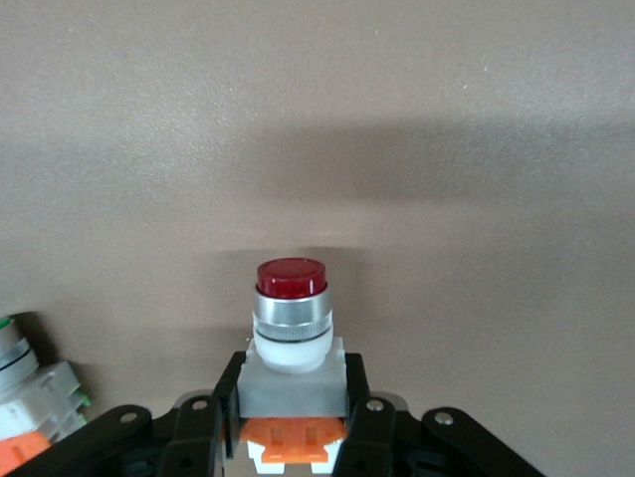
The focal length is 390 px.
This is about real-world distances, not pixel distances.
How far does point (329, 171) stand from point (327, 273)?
0.043 m

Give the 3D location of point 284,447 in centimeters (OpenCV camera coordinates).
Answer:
(-1.1, 7.2, 13.1)

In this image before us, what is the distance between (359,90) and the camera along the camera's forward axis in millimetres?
149

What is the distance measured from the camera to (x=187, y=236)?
0.531ft

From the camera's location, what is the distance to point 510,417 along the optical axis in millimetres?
184

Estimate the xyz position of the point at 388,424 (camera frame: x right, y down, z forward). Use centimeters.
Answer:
(2.0, 5.2, 10.6)

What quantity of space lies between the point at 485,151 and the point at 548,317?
3.21 inches

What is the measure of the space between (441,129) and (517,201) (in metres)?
0.044

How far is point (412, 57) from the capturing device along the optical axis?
146 millimetres

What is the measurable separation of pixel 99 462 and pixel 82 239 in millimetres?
98

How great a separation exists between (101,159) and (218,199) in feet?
0.160

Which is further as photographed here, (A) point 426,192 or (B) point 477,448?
(A) point 426,192

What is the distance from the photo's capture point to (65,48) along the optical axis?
14.5cm

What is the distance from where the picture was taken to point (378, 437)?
9.6 cm

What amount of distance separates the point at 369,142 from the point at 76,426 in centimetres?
17.6

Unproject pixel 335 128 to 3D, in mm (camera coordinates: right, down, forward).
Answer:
(7, -43, 152)

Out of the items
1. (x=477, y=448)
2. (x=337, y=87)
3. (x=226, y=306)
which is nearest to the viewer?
(x=477, y=448)

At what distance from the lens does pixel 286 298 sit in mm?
122

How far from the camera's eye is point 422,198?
0.159 metres

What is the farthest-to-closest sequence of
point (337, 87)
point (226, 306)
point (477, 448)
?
point (226, 306) > point (337, 87) > point (477, 448)

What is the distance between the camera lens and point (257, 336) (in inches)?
5.16

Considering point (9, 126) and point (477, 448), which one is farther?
point (9, 126)
